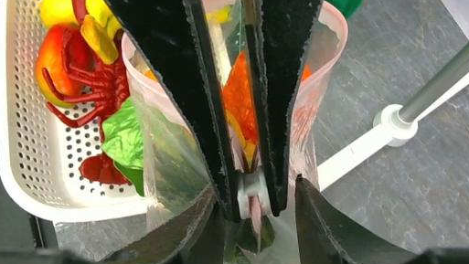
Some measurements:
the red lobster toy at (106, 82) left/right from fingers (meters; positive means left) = +0.19
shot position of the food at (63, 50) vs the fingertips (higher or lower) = higher
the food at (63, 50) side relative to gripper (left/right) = left
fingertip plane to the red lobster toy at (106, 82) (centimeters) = 25
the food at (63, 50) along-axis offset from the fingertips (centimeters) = 27
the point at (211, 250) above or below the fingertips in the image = below
